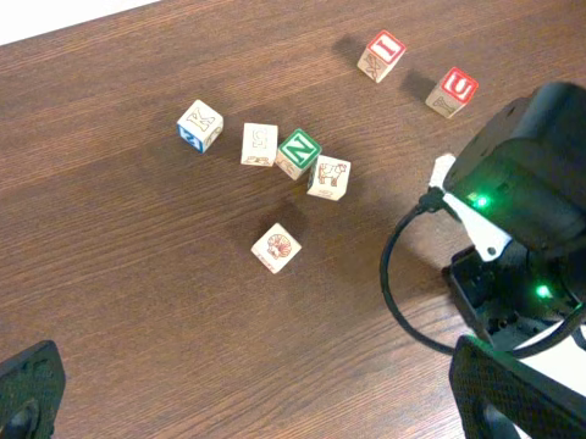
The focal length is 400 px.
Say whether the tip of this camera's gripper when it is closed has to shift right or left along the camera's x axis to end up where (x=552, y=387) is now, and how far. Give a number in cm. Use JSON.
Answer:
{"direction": "right", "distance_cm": 5.5}

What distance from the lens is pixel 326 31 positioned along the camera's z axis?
0.43 m

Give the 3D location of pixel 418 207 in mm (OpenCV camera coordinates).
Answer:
(98, -9, 321)

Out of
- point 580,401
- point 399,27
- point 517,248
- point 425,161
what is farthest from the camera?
point 399,27

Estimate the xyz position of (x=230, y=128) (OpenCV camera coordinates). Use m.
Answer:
(-0.062, -0.089, 0.387)

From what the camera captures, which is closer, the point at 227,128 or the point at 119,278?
the point at 119,278

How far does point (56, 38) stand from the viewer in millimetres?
376

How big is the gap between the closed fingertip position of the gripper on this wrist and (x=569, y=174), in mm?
156

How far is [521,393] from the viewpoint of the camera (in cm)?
7.4

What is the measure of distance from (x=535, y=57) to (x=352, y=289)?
0.34 metres

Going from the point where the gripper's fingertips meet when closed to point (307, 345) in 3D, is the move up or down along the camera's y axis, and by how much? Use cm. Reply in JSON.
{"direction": "down", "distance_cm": 7.8}

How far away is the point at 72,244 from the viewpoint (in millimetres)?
337

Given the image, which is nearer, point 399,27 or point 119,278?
point 119,278

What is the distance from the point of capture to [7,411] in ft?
0.23

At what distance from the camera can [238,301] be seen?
350 mm

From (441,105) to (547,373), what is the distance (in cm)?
27.6

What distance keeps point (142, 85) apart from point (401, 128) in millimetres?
265

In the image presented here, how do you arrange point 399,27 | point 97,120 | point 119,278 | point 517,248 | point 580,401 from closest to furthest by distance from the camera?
1. point 580,401
2. point 517,248
3. point 119,278
4. point 97,120
5. point 399,27

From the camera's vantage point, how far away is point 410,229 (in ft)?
1.29

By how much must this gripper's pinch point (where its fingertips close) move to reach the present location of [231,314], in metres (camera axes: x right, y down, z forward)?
(-0.046, 0.050, 0.252)

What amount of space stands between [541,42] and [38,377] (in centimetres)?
57.2

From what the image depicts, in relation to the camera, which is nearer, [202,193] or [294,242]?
[294,242]

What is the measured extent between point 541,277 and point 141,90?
0.36 metres

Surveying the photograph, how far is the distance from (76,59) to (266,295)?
298 mm

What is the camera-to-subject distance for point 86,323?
324 millimetres

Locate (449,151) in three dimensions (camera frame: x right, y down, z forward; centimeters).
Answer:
(16.0, -7.0, 42.2)

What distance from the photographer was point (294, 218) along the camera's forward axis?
37.7cm
